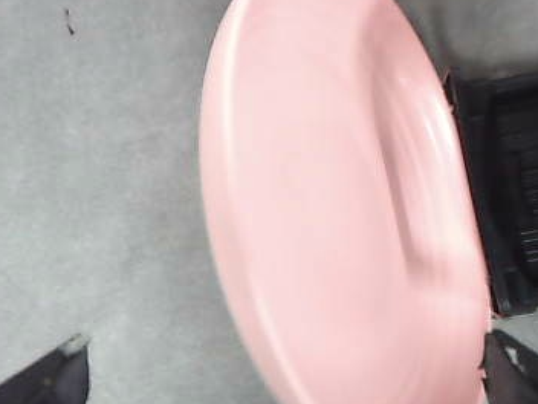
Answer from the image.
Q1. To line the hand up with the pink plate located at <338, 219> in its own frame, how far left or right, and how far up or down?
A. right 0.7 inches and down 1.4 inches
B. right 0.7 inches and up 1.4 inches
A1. A. right 0.7 inches and down 1.4 inches

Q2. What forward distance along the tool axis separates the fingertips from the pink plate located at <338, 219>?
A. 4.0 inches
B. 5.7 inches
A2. B. 5.7 inches

